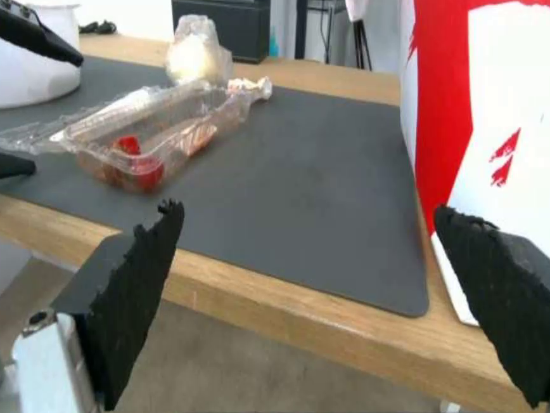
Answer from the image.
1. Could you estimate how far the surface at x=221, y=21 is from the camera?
68.0 cm
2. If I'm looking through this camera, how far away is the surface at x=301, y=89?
56.3 cm
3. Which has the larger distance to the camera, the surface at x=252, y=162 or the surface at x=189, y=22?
the surface at x=189, y=22
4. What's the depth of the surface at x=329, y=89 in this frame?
57.8 cm
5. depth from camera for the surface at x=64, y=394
6.1 cm
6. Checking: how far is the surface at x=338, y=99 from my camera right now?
52.8 cm
